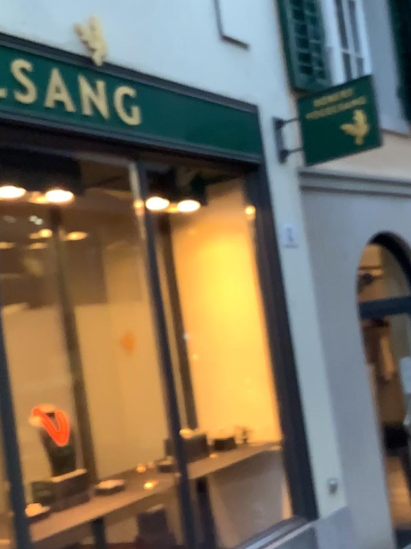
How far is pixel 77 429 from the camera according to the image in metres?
4.14

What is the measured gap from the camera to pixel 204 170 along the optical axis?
4.84 m

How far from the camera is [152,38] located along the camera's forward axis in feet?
14.6

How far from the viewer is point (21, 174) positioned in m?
3.69

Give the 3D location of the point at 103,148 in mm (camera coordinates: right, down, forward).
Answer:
(-503, -626, 4048)

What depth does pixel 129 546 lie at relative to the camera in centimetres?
462

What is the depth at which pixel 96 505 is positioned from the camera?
3873 mm

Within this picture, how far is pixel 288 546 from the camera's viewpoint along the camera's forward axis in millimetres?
4742

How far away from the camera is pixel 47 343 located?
4.36 m

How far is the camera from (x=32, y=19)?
3.73 metres
